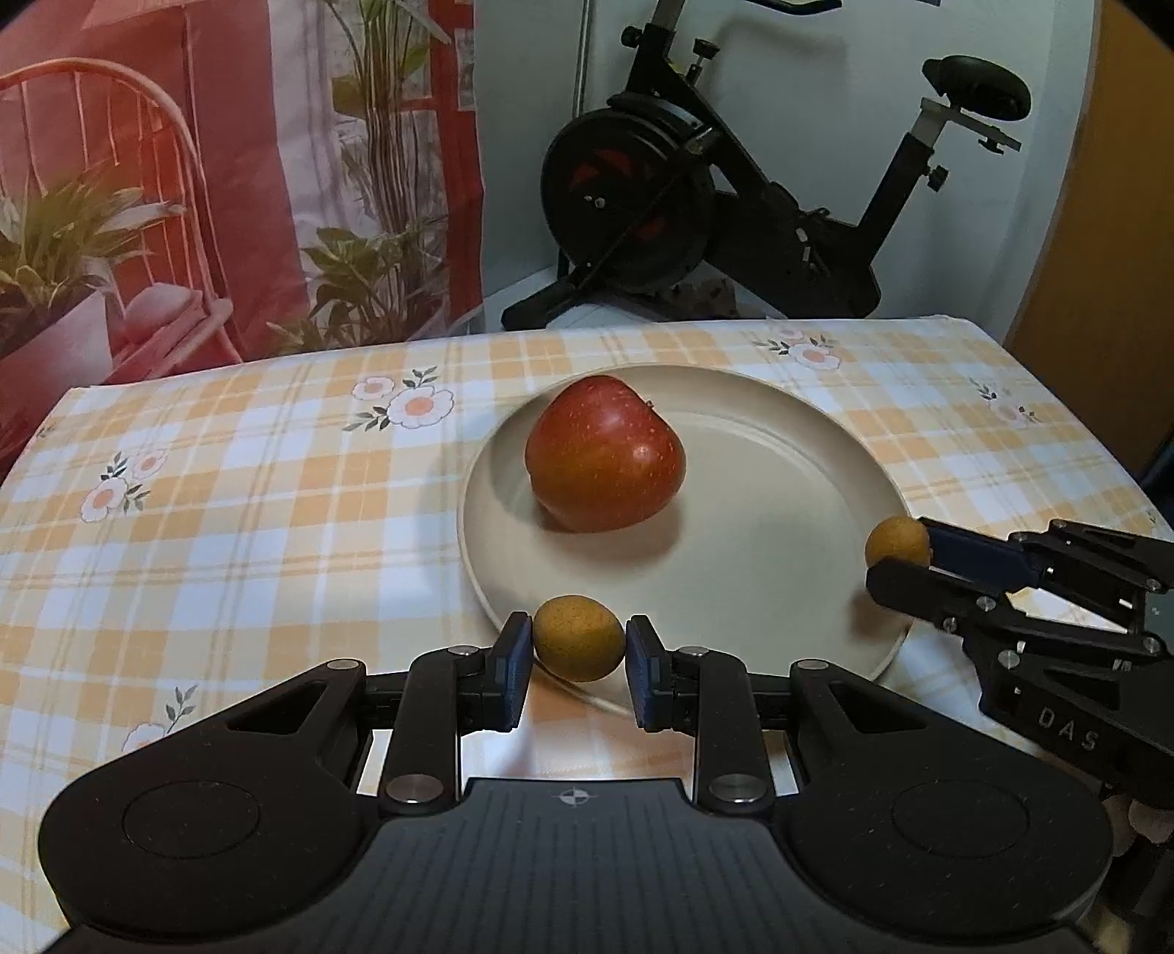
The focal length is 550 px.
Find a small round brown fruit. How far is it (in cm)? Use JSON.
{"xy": [580, 637], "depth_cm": 14.3}
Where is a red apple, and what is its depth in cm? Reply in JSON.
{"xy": [606, 453], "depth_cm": 20.2}
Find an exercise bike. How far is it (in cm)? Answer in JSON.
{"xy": [734, 199], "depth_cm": 100.4}
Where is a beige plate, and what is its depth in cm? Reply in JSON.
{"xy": [771, 529], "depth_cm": 24.0}
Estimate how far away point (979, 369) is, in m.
0.37
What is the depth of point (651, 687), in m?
0.11
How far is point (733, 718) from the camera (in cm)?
7.8
